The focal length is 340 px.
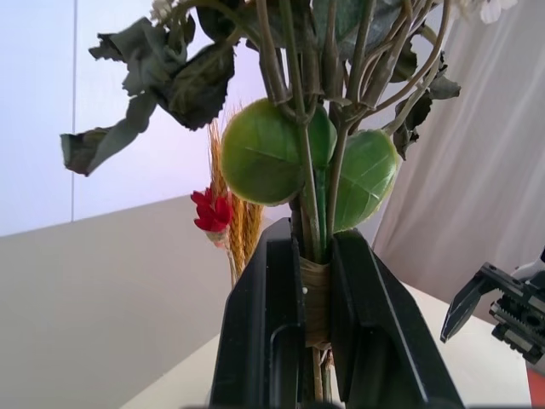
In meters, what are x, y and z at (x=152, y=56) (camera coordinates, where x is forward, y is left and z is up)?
(0.096, 0.034, 0.043)

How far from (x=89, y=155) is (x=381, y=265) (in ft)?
0.313

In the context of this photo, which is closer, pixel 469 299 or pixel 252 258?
pixel 252 258

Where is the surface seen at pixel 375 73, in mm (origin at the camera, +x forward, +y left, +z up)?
(79, -24, 31)

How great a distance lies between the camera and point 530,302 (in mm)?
275

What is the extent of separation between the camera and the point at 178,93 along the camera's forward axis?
94mm

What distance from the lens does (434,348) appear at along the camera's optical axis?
6.0 centimetres

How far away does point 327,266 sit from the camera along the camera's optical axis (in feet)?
0.261

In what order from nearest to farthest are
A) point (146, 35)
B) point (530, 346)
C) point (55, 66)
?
point (146, 35), point (530, 346), point (55, 66)

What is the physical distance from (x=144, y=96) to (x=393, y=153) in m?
0.075

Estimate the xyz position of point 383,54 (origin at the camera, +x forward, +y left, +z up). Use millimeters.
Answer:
(79, -26, 36)

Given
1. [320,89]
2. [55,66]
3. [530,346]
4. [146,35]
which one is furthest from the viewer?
[55,66]

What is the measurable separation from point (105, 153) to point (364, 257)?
0.088 m

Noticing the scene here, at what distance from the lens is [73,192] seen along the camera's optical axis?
64.1 cm

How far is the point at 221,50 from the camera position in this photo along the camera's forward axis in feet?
0.300

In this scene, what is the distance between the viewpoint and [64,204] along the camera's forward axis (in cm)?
63.4

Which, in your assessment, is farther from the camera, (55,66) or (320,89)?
(55,66)

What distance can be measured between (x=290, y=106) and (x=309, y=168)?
15 mm

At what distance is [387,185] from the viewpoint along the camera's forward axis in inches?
3.33

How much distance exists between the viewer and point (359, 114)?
3.10 inches

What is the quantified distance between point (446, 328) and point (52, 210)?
0.660 meters

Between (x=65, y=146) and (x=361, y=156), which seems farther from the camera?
(x=65, y=146)
